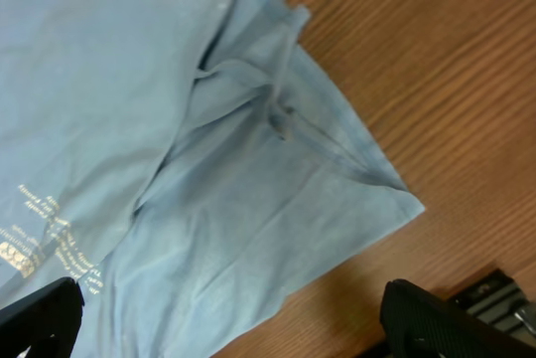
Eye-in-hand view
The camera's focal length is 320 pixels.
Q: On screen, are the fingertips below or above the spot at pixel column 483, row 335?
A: above
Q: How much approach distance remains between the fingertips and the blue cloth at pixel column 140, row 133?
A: about 0.182 metres
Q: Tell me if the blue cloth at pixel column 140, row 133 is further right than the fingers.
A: no
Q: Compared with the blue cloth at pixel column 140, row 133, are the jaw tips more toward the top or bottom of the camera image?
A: bottom
